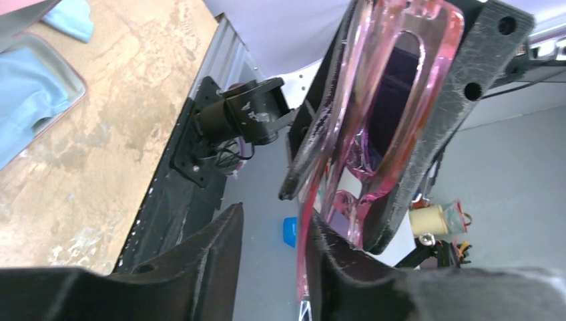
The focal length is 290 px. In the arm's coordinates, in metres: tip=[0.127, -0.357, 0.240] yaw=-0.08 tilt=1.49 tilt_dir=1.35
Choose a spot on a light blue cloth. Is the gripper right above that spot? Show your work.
Light blue cloth: at (34, 98)
Going straight down, the gripper lands at: (39, 261)
Offset right in the image ≈ -0.063 m
Offset up in the image ≈ 0.131 m
Image right, in the arm's axes = (cos(yaw), sin(yaw)) = (cos(-0.08), sin(-0.08)) = (0.997, -0.080)
Image up, in the arm's axes = (-sin(yaw), cos(yaw)) = (0.080, 0.997)
Move = offset right * image right + offset up * image up = -0.063 * (0.997, -0.080) + 0.131 * (0.080, 0.997) = (-0.052, 0.136) m
Target = tip + move = (0.127, -0.357) + (-0.052, 0.136) = (0.075, -0.221) m
Distance to move = sqrt((-0.052)^2 + 0.136^2) = 0.146 m
Lined up (within 0.02 m)? 0.146 >= 0.02, so no
